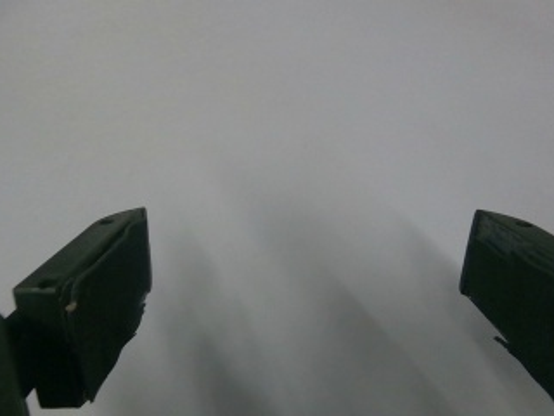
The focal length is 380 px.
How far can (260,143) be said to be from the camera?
0.168 metres

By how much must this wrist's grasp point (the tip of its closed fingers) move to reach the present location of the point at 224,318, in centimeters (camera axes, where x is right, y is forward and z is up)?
(-2.3, 1.1, -2.8)

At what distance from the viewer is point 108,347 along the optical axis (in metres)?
0.070

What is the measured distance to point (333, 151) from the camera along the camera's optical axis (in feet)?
0.548

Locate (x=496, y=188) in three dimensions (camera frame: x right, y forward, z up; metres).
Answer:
(0.092, 0.160, 0.008)

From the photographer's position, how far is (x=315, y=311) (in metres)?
0.126

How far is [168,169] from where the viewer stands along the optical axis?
157 millimetres

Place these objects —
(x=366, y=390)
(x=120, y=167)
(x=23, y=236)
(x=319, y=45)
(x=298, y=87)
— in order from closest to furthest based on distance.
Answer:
(x=366, y=390) → (x=23, y=236) → (x=120, y=167) → (x=298, y=87) → (x=319, y=45)

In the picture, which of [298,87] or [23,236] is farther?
[298,87]

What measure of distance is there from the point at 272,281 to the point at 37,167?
0.110 m

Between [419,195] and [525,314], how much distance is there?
8.5 centimetres

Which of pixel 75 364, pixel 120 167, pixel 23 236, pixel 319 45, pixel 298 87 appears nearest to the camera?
pixel 75 364

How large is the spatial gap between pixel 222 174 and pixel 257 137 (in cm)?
2.5

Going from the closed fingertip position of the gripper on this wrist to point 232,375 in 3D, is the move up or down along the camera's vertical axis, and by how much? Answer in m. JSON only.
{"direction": "down", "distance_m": 0.042}

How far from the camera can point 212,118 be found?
175 mm

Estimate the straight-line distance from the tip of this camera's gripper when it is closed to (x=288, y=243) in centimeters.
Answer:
2.8

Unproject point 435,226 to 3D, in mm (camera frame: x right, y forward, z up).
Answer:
(62, 148, -7)

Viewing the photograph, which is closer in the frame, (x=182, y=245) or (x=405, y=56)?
(x=182, y=245)

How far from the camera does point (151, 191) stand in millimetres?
151

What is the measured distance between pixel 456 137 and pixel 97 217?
15.8cm

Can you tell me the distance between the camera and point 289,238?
0.464 ft

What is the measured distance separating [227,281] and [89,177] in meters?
0.075

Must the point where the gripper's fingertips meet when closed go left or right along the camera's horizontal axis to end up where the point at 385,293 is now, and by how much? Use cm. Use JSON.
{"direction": "right", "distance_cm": 3.1}

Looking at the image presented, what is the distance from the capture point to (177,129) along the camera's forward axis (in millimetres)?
171

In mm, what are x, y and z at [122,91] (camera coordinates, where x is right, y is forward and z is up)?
(-77, 183, 58)

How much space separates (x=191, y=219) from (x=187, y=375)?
0.056 m
